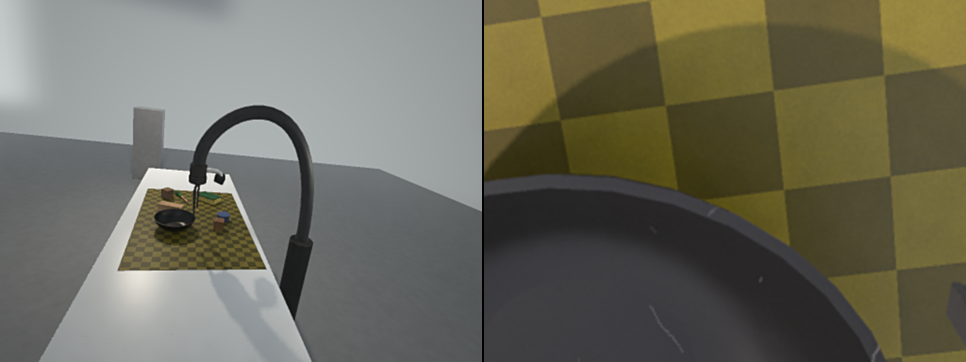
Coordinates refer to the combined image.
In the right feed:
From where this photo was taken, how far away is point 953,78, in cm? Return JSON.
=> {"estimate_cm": 22.1}
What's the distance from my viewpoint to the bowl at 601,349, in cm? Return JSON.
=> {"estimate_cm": 23.9}
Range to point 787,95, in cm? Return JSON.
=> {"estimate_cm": 22.0}
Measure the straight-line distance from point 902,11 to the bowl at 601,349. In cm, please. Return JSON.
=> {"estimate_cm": 11.9}
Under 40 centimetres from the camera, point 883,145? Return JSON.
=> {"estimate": true}
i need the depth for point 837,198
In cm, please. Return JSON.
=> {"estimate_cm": 23.2}
